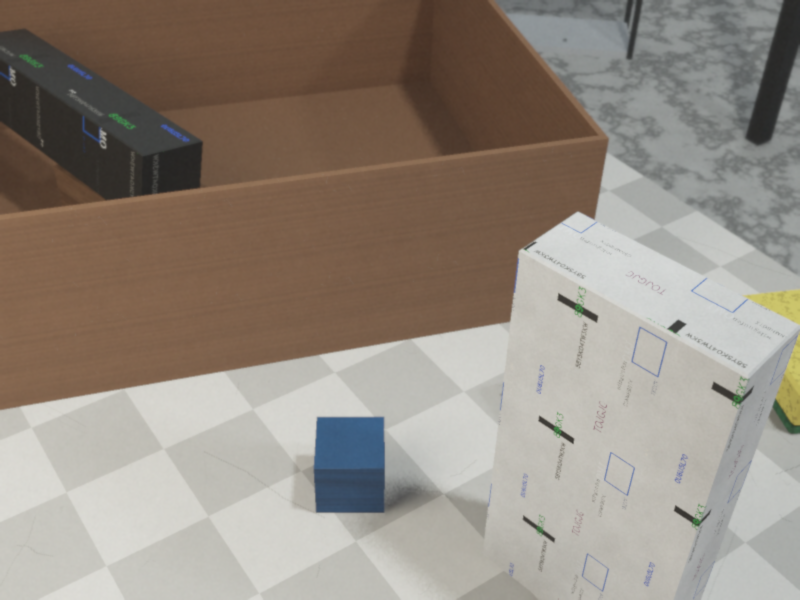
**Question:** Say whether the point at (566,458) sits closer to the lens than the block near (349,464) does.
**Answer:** yes

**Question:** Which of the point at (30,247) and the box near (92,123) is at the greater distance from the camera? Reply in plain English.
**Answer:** Farther: the box near (92,123)

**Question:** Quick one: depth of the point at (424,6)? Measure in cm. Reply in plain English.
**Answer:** I'd estimate 78.4 cm.

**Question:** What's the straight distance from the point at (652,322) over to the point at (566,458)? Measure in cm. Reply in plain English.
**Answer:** Straight line: 8.7 cm.

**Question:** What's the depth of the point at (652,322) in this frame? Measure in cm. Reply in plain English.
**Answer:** Depth: 33.0 cm.

